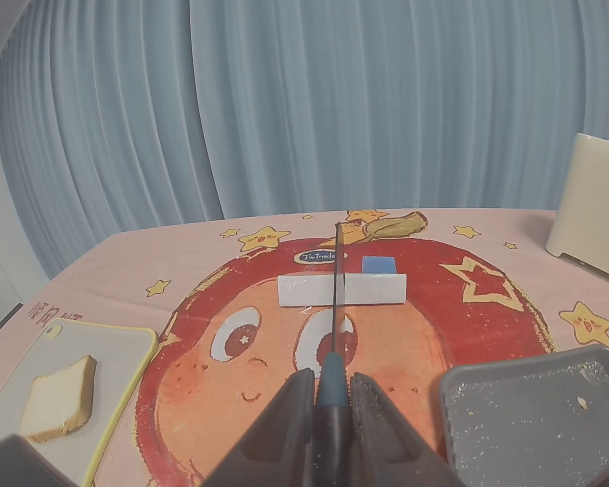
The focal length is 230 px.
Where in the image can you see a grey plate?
(548, 423)

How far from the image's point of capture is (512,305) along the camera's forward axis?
0.512 feet

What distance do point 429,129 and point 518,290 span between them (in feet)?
2.343

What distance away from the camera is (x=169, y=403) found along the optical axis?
0.137 m

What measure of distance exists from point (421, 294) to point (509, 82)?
890 millimetres

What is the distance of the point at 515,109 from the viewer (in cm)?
53.2

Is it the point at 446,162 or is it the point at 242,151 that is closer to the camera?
the point at 446,162

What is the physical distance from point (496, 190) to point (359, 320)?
914 millimetres

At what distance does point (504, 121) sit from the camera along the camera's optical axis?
0.579 metres

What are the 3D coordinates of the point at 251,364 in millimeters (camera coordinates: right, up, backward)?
(-43, -92, -163)

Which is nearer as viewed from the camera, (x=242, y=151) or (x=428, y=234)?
(x=428, y=234)

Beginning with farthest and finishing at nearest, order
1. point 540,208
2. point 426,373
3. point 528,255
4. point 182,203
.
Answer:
point 182,203
point 540,208
point 528,255
point 426,373

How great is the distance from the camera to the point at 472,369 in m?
0.109

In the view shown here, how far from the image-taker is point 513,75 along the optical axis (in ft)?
1.570

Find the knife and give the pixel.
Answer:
(336, 298)

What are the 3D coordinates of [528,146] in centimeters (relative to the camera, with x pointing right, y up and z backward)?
(80.8, 38.0, -57.5)

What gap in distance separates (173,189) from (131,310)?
0.949 metres

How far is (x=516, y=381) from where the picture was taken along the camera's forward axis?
9.7cm

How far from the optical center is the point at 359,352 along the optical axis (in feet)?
0.520
